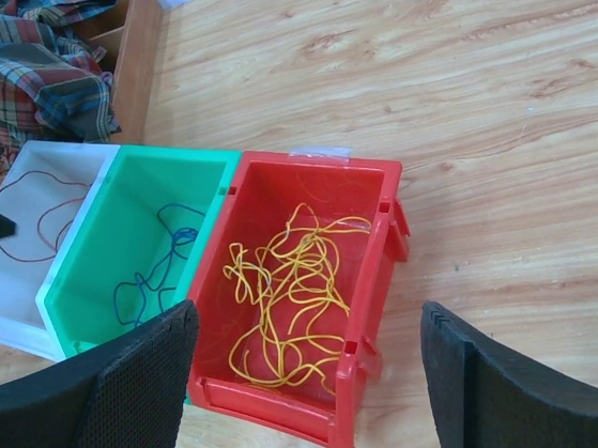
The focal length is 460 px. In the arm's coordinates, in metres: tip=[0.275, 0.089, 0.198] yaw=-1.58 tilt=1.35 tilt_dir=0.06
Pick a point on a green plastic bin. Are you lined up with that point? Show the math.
Green plastic bin: at (170, 182)
Going straight down, the gripper lands at: (405, 403)
Gap right in the image ≈ -0.177 m
Gap up in the image ≈ 0.182 m
Image right, in the arm's axes = (cos(yaw), sin(yaw)) = (cos(-1.58), sin(-1.58)) = (-0.009, -1.000)
Image up, in the arm's axes = (-sin(yaw), cos(yaw)) = (1.000, -0.009)
Move = gap right · image right + gap up · image up = -0.177 · (-0.009, -1.000) + 0.182 · (1.000, -0.009) = (0.184, 0.175) m
Goal = tip + move = (0.275, 0.089) + (0.184, 0.175) = (0.459, 0.264) m
Distance to move = √(0.184² + 0.175²) = 0.254 m
Lined up (within 0.02 m)? 0.254 ≥ 0.02, so no
